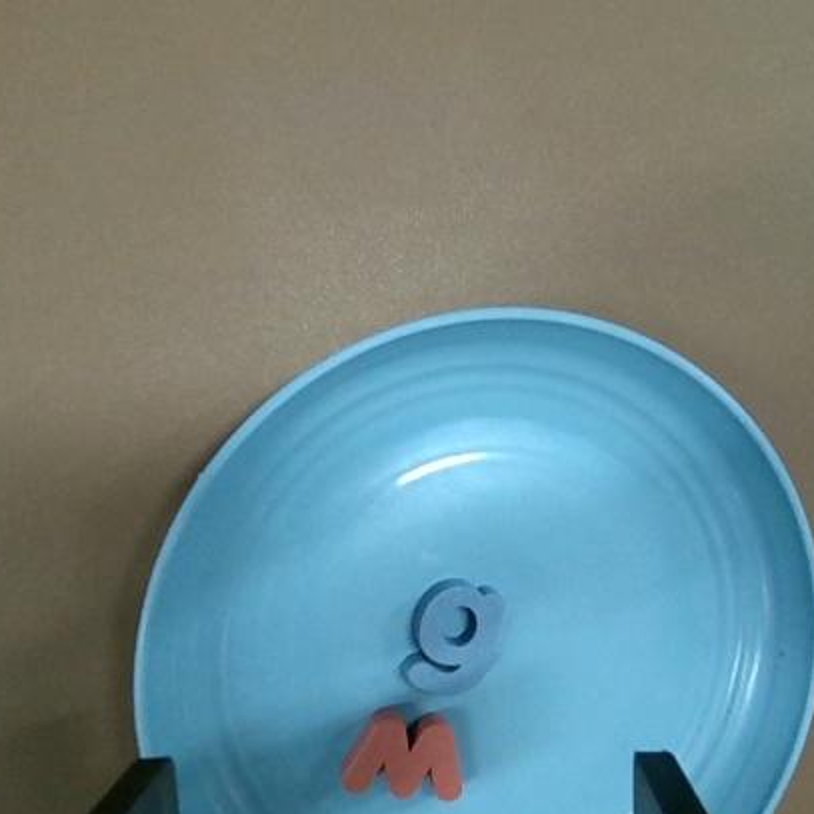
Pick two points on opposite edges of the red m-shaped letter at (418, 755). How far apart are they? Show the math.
Actual span ~ 3.0 cm
Opposite edges: (353, 747), (456, 760)
Span in pixels = sqrt((456 - 353)**2 + (760 - 747)**2) = 104 px
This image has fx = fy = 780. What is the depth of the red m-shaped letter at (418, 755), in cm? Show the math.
Distance = focal length * actual span / span in pixels = 780 * 3.0 / 104 = 22.5 cm
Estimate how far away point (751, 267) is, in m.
0.246
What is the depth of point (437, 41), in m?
0.215
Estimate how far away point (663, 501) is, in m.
0.239
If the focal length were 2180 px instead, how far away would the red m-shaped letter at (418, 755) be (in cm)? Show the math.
Distance = focal length * actual span / span in pixels = 2180 * 3.0 / 104 = 62.9 cm
